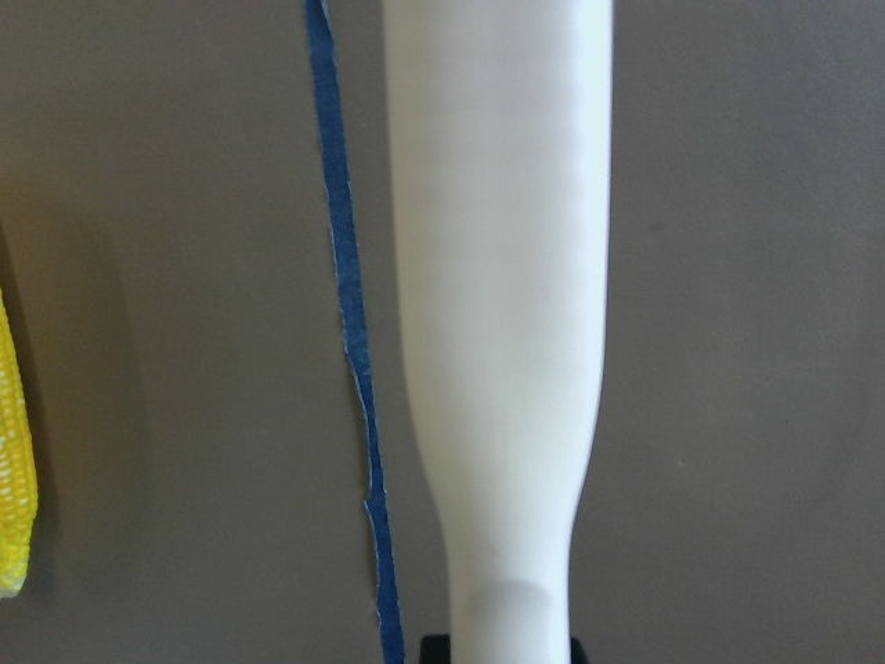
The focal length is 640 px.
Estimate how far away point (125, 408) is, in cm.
28.1
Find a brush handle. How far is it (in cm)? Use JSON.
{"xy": [499, 83], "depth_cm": 12.1}
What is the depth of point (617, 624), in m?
0.268
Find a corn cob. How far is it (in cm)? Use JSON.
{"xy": [17, 455], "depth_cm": 26.7}
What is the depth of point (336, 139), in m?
0.242
